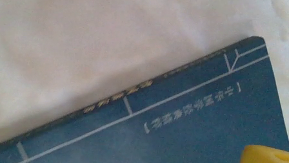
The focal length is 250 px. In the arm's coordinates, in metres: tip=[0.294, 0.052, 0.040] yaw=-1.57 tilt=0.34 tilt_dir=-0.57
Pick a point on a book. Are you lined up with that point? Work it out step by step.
Book: pixel (166, 146)
Spot straight below the gripper: (104, 134)
Error right in the image ≈ 0.029 m
Error up in the image ≈ -0.008 m
Image right, in the arm's axes = (cos(yaw), sin(yaw)) = (cos(-1.57), sin(-1.57)) = (0.001, -1.000)
Image up, in the arm's axes = (-sin(yaw), cos(yaw)) = (1.000, 0.001)
Move = error right × image right + error up × image up = 0.029 × (0.001, -1.000) + (-0.008) × (1.000, 0.001) = (-0.008, -0.029) m
Goal = tip + move = (0.294, 0.052) + (-0.008, -0.029) = (0.286, 0.023) m
Length of the move = √((-0.008)² + (-0.029)²) = 0.030 m
Lined up (within 0.02 m)? 0.030 ≥ 0.02, so no
